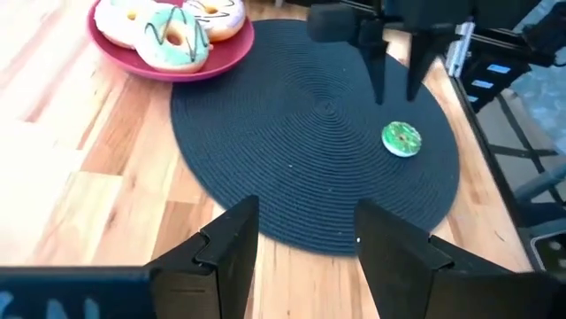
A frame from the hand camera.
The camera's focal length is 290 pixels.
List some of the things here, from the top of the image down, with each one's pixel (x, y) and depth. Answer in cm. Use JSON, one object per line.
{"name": "frosted donut", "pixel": [116, 19], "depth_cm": 33.0}
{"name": "frosted donut", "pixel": [172, 39], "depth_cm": 32.5}
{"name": "pink plate", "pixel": [225, 55], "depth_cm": 37.0}
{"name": "dark blue round placemat", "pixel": [296, 126], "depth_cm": 34.8}
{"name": "small green donut", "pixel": [401, 139], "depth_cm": 36.0}

